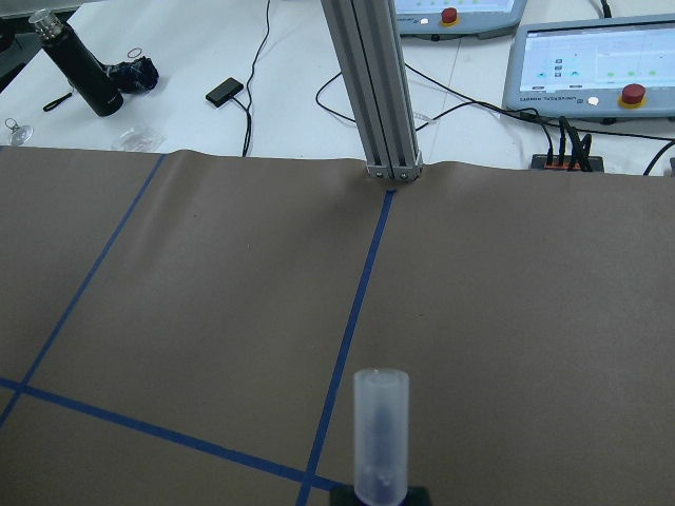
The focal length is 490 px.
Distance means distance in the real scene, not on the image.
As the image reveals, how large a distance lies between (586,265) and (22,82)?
144.9cm

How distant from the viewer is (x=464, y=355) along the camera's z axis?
492 millimetres

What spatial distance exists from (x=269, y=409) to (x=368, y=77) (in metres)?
0.36

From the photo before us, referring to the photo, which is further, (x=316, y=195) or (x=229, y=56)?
(x=229, y=56)

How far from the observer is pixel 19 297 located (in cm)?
69.9

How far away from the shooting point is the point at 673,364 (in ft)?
1.44

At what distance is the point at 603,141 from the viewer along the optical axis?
71.4 centimetres

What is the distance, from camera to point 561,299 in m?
0.50

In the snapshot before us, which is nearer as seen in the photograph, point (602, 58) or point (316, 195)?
point (316, 195)

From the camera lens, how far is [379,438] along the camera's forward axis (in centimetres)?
15.0

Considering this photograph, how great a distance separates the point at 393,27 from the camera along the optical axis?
467mm

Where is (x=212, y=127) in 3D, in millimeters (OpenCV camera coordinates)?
(-254, -252, 987)

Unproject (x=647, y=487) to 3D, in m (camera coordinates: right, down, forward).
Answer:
(0.252, 0.193, 0.394)

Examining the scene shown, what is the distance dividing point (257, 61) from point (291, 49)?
0.262ft

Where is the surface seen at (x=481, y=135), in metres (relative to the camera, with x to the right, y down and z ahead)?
(0.234, -0.188, 0.790)

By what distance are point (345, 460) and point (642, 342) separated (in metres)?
0.30

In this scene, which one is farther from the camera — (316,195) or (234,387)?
(316,195)

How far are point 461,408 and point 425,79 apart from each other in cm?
64.4

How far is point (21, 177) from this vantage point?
0.87 m

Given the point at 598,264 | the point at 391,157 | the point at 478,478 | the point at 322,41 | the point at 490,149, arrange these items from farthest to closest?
the point at 322,41
the point at 490,149
the point at 391,157
the point at 598,264
the point at 478,478

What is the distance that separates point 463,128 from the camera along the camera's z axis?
0.81 metres

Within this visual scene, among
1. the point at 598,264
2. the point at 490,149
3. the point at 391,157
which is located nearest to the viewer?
the point at 598,264

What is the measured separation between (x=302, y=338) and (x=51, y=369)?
33.2 centimetres
